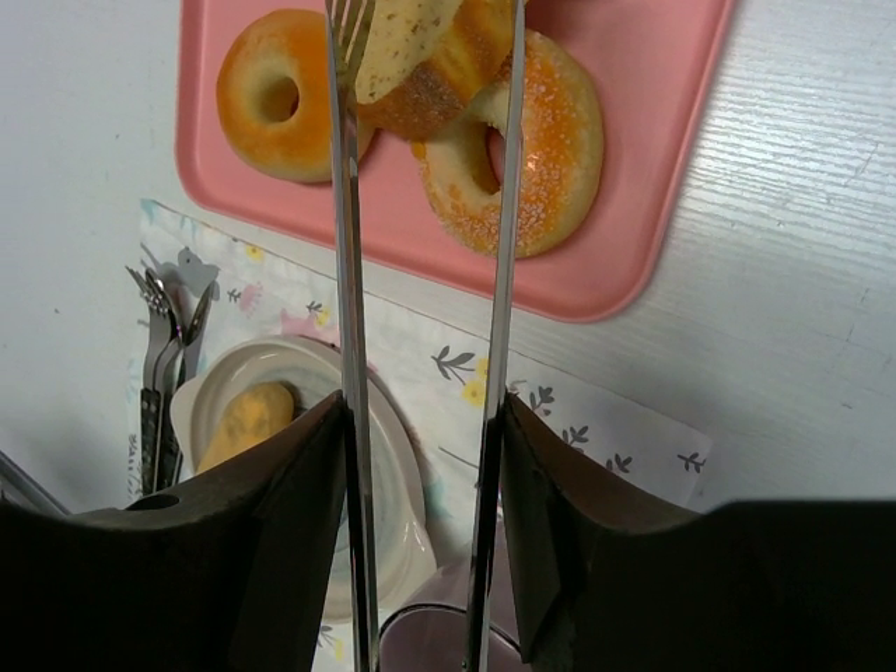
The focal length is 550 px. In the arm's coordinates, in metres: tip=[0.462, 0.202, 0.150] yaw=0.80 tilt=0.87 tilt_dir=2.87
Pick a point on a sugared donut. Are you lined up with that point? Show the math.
Sugared donut: pixel (562, 108)
Spot straight below the gripper: (570, 344)
Error right in the picture ≈ 0.005 m
Error up in the picture ≈ 0.098 m
Picture right, in the arm's axes = (cos(yaw), sin(yaw)) = (cos(0.80), sin(0.80)) = (0.697, 0.717)
Picture up, in the arm's axes = (-sin(yaw), cos(yaw)) = (-0.717, 0.697)
Move = error right * picture right + error up * picture up = 0.005 * (0.697, 0.717) + 0.098 * (-0.717, 0.697) = (-0.067, 0.072) m
Goal = tip + move = (0.462, 0.202) + (-0.067, 0.072) = (0.395, 0.274) m
Length of the move = sqrt((-0.067)^2 + 0.072^2) = 0.098 m
Lined up (within 0.02 m)? 0.098 >= 0.02, so no
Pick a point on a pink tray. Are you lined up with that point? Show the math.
Pink tray: pixel (648, 52)
Spot straight below the gripper: (570, 344)
Error right in the picture ≈ 0.031 m
Error up in the picture ≈ 0.123 m
Picture right, in the arm's axes = (cos(yaw), sin(yaw)) = (cos(0.80), sin(0.80)) = (0.697, 0.717)
Picture up, in the arm's axes = (-sin(yaw), cos(yaw)) = (-0.717, 0.697)
Move = error right * picture right + error up * picture up = 0.031 * (0.697, 0.717) + 0.123 * (-0.717, 0.697) = (-0.067, 0.108) m
Goal = tip + move = (0.462, 0.202) + (-0.067, 0.108) = (0.395, 0.310) m
Length of the move = sqrt((-0.067)^2 + 0.108^2) = 0.127 m
Lined up (within 0.02 m)? 0.127 >= 0.02, so no
